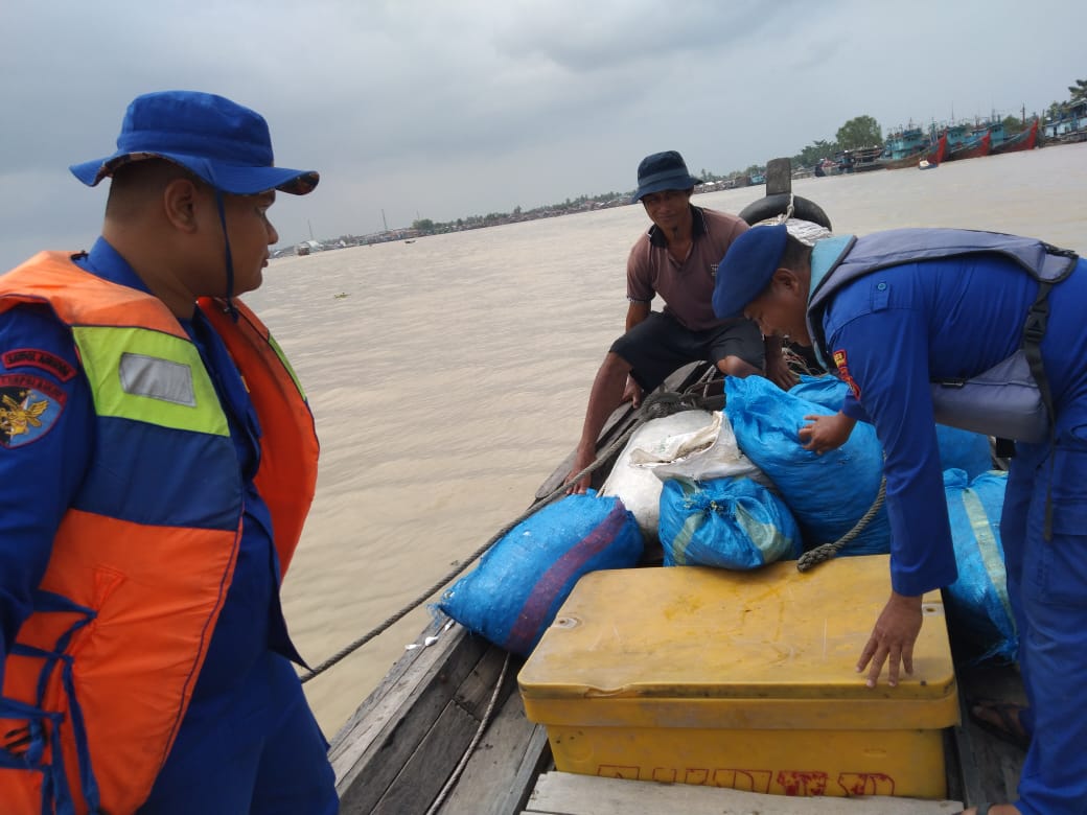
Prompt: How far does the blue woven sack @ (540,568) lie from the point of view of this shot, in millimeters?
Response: 1909

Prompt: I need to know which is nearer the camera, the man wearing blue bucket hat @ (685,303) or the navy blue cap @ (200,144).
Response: navy blue cap

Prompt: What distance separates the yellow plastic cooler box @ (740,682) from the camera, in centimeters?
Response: 140.4

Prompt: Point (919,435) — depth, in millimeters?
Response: 1266

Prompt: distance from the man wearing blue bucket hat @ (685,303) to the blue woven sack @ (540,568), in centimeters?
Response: 136.0

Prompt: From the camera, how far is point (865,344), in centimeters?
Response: 128.7

